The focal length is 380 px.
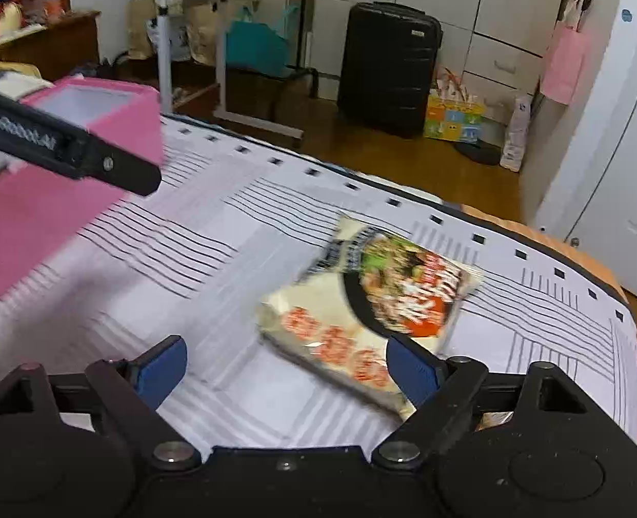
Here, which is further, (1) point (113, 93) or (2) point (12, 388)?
(1) point (113, 93)

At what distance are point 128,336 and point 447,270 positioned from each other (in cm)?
27.6

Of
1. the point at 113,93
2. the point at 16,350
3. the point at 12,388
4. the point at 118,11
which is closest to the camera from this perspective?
the point at 12,388

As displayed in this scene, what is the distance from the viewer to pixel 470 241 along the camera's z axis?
0.423m

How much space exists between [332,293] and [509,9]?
1.631 metres

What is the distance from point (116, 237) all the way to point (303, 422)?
0.897 feet

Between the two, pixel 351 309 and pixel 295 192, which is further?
pixel 295 192

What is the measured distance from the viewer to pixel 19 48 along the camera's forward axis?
0.848 m

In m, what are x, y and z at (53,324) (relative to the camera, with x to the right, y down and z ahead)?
(-0.238, 0.061, 0.280)

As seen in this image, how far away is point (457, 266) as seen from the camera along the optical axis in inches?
12.91

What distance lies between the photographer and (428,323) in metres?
0.273

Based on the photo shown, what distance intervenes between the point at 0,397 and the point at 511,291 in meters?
0.412

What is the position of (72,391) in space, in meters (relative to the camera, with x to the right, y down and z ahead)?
(-0.055, 0.030, 0.069)

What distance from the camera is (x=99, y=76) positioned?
1088 millimetres

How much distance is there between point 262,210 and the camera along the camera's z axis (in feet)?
1.388

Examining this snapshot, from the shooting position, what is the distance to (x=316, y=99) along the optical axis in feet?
5.734

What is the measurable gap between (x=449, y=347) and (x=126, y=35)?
7.045 ft

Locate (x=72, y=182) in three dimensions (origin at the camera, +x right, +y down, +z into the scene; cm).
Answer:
(-24.8, -7.8, 32.3)

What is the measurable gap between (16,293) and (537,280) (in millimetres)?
556

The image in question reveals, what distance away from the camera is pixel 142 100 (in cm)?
37.4

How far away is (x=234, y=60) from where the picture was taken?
138.1 cm

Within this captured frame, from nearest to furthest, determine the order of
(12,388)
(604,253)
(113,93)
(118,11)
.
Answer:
(12,388), (113,93), (604,253), (118,11)
